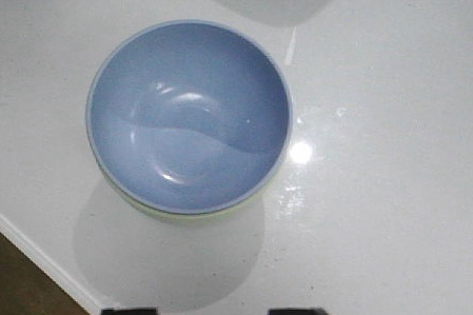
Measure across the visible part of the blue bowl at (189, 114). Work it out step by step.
Physical span ≈ 13.4 cm
Edges: (86, 117), (290, 117)
Span in the image = 290 − 86 = 204 px
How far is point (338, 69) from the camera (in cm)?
45.1
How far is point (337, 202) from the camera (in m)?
0.396
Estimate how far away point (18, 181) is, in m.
0.408
